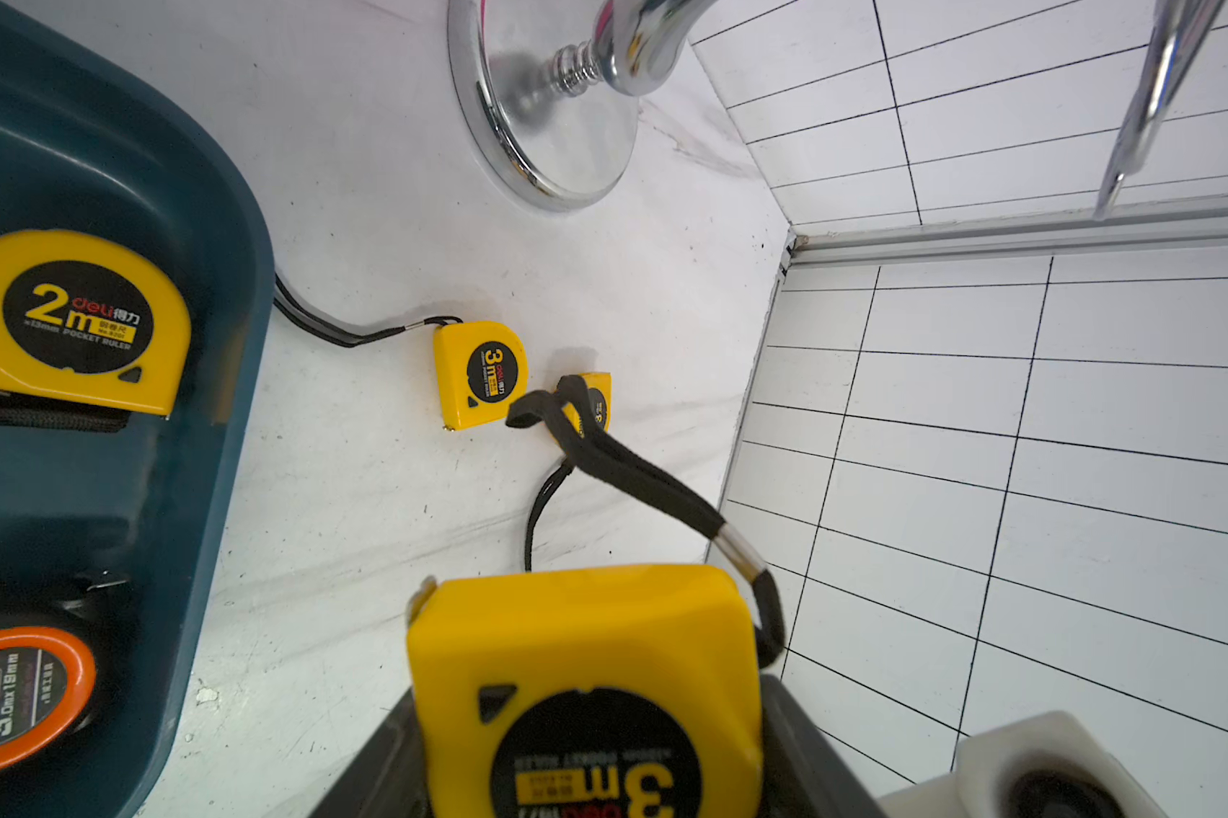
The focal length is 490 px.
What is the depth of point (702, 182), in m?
0.474
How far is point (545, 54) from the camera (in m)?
0.292
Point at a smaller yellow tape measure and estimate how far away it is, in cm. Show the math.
Location: (67, 321)
Opposite edges: (53, 397), (78, 233)
Apparent span = √((78 − 53)² + (397 − 233)²) = 166 px
Real span ≈ 5.2 cm
Distance from the camera = focal length × real span / apparent span = 490 × 5.2 / 166 = 15.3 cm
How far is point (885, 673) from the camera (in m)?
0.511
